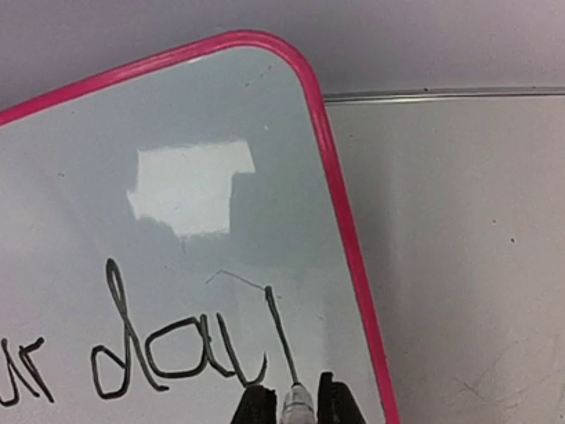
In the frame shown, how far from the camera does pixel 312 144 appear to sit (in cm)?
16.1

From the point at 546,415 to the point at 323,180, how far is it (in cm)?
25.5

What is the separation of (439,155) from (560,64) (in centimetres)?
19.4

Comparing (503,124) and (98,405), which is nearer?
(98,405)

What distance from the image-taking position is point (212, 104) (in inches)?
6.26

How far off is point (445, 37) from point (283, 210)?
0.388 meters

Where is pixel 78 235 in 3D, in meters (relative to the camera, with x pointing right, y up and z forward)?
(-0.079, -0.010, 0.174)

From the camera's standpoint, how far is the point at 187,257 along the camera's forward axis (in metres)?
0.174

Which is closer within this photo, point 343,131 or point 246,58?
point 246,58

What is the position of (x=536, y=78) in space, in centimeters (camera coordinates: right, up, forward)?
(29.2, 14.9, 47.6)

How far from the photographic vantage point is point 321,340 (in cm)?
18.0

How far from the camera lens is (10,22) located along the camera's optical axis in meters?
0.536

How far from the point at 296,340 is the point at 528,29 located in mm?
430

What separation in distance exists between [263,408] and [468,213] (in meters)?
0.352

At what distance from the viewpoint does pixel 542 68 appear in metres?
0.465

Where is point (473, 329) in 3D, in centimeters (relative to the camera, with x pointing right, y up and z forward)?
(14.1, -9.0, 33.1)

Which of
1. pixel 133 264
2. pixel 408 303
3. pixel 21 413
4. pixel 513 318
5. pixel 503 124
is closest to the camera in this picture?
pixel 133 264

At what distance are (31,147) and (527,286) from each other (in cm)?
34.6

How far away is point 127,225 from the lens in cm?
17.2

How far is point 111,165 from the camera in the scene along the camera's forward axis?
166 millimetres

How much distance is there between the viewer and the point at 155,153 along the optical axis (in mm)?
164

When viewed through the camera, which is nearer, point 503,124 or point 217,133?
point 217,133

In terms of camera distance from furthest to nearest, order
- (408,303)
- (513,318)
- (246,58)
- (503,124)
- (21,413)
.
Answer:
(503,124) > (408,303) > (513,318) > (21,413) > (246,58)
